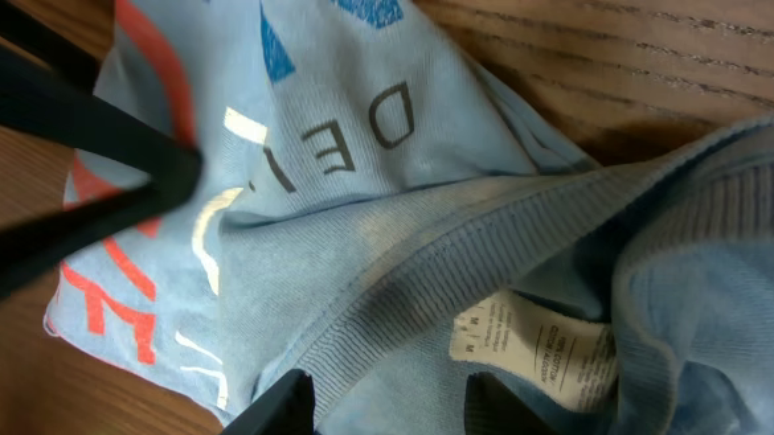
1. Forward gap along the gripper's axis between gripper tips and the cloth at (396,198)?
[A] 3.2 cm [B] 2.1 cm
A
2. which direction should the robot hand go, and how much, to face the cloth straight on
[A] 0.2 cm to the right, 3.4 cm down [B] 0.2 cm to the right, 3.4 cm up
B
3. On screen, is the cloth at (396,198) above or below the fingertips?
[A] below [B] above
B
